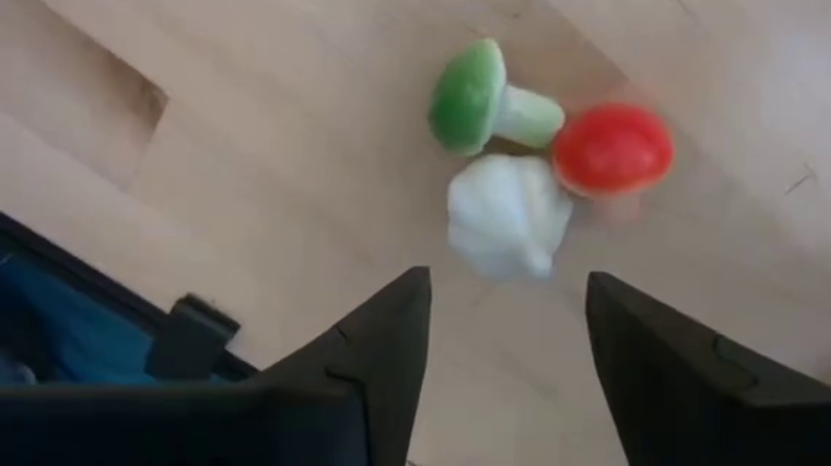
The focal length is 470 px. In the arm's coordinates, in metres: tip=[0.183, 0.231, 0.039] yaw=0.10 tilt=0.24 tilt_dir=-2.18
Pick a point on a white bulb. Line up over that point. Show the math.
White bulb: at (505, 214)
Going straight down, the gripper lands at: (518, 249)
Offset right in the image ≈ -0.004 m
Offset up in the image ≈ 0.008 m
Image right, in the arm's axes = (cos(yaw), sin(yaw)) = (cos(0.10), sin(0.10)) = (0.995, 0.100)
Image up, in the arm's axes = (-sin(yaw), cos(yaw)) = (-0.100, 0.995)
Move = offset right × image right + offset up × image up = -0.004 × (0.995, 0.100) + 0.008 × (-0.100, 0.995) = (-0.005, 0.008) m
Target = tip + move = (0.183, 0.231) + (-0.005, 0.008) = (0.178, 0.239) m
Length of the move = √((-0.005)² + 0.008²) = 0.009 m
Lined up before moving (within 0.02 m)? 0.009 < 0.02, so yes
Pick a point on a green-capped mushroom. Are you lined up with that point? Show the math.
Green-capped mushroom: at (489, 102)
Going straight down, the gripper lands at: (518, 249)
Offset right in the image ≈ -0.011 m
Offset up in the image ≈ 0.035 m
Image right, in the arm's axes = (cos(yaw), sin(yaw)) = (cos(0.10), sin(0.10)) = (0.995, 0.100)
Image up, in the arm's axes = (-sin(yaw), cos(yaw)) = (-0.100, 0.995)
Move = offset right × image right + offset up × image up = -0.011 × (0.995, 0.100) + 0.035 × (-0.100, 0.995) = (-0.014, 0.034) m
Target = tip + move = (0.183, 0.231) + (-0.014, 0.034) = (0.169, 0.265) m
Length of the move = √((-0.014)² + 0.034²) = 0.037 m
Lined up (within 0.02 m)? 0.037 ≥ 0.02, so no
